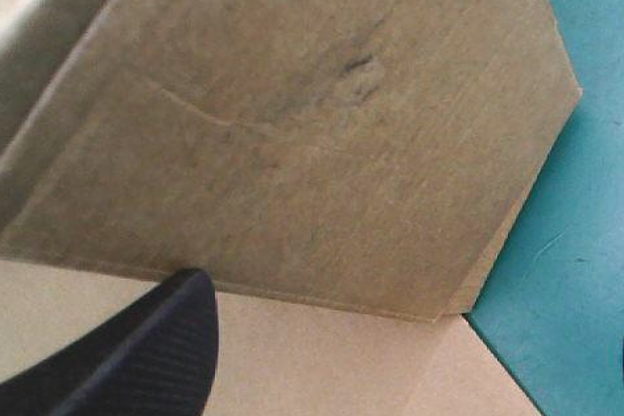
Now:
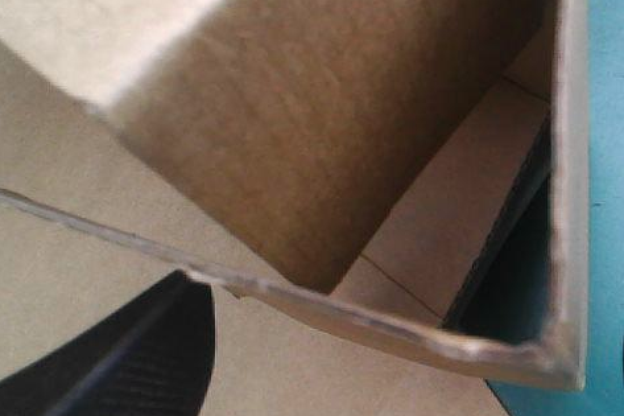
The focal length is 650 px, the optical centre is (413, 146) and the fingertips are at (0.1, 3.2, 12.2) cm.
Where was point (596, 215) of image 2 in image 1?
[581, 271]
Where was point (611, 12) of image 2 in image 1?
[605, 50]
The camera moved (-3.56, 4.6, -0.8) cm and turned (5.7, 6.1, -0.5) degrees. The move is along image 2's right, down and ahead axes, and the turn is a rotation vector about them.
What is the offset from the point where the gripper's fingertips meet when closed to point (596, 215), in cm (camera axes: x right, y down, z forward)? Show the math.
Match in image 1: (581, 271)
Lens distortion: small
With the camera's turn undone = (581, 271) rotated by (-5.7, -6.1, 0.5) degrees = (511, 337)
Shift in y = 337 - 215 = 122 px
Pixels from centre = 337 - 146 = 191 px
Depth = (focal length * move down - pixels from centre * move ahead) / shift = (650 * 4.6 - 191 * (-0.8)) / 122 = (2990 - (-152.8)) / 122 = 3142.8 / 122 = 25.8 cm
Right of the camera = (x - centre x) * depth / focal length = (596 - 413) * 25.8 / 650 = 7.3 cm
Down from the camera = (y - centre y) * depth / focal length = (215 - 146) * 25.8 / 650 = 2.7 cm
From the fingertips = (right, down, depth) - fingertips = (7.3, 2.7, 25.8) - (0.1, 3.2, 12.2) = (7.2, -0.5, 13.6) cm
Between the fingers? no
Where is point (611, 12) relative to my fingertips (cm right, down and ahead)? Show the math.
Match in image 1: (605, 50)
Lens distortion: small
With the camera's turn undone = (605, 50) rotated by (-5.7, -6.1, 0.5) degrees = (531, 118)
Shift in y = 118 - 12 = 106 px
Pixels from centre = 118 - 146 = -28 px
Depth = (focal length * move down - pixels from centre * move ahead) / shift = (650 * 4.6 - (-28) * (-0.8)) / 106 = (2990 - 22.4) / 106 = 2967.6 / 106 = 28.0 cm
Right of the camera = (x - centre x) * depth / focal length = (611 - 413) * 28.0 / 650 = 8.5 cm
Down from the camera = (y - centre y) * depth / focal length = (12 - 146) * 28.0 / 650 = -5.8 cm
From the fingertips = (right, down, depth) - fingertips = (8.5, -5.8, 28.0) - (0.1, 3.2, 12.2) = (8.4, -9.0, 15.8) cm
Between the fingers? no
